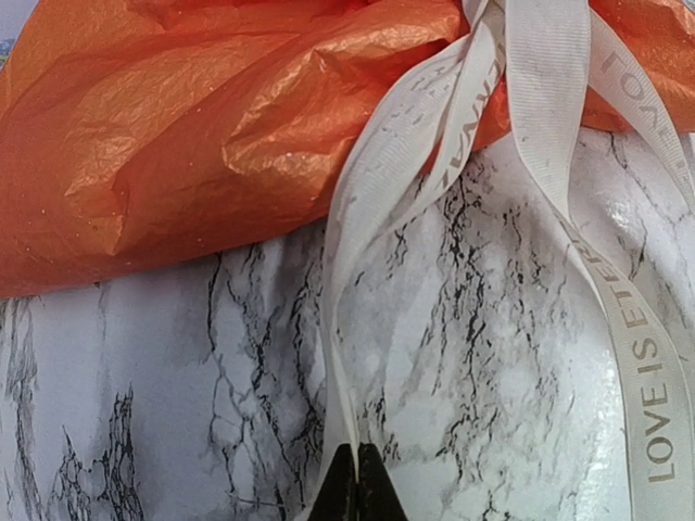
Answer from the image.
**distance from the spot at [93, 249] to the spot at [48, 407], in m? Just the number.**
0.113

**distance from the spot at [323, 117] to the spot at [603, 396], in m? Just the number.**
0.123

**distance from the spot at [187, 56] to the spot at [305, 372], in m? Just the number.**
0.128

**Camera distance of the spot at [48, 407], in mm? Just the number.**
135

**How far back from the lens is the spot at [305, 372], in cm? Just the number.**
11.7

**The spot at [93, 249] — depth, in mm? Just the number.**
100

